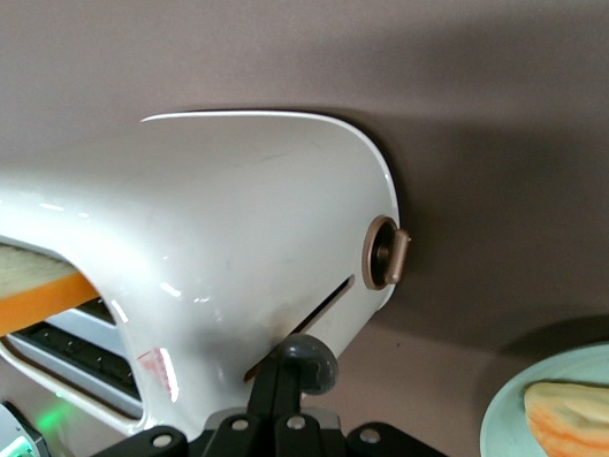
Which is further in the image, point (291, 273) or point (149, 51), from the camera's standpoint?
point (149, 51)

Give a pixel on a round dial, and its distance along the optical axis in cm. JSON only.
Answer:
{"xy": [385, 253], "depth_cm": 23.4}

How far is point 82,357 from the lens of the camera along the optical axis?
9.30 inches

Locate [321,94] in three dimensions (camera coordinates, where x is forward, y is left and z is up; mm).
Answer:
(267, -10, 81)

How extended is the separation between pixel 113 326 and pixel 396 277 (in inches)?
5.40

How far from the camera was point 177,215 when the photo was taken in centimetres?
15.9

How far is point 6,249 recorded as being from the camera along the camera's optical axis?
206 mm

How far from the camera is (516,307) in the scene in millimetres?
253

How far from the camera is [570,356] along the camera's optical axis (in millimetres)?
226

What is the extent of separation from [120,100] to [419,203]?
26.4 centimetres

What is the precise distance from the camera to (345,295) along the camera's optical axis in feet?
0.693

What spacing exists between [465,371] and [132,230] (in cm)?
23.3

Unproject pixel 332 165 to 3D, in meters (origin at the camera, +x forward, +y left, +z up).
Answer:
(0.217, -0.014, 0.031)

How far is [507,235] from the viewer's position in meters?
0.239

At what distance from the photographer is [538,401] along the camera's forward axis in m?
0.243

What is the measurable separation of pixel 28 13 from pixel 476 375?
1.539 ft

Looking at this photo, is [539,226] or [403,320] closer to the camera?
[539,226]

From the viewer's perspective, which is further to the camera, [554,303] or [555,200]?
[554,303]
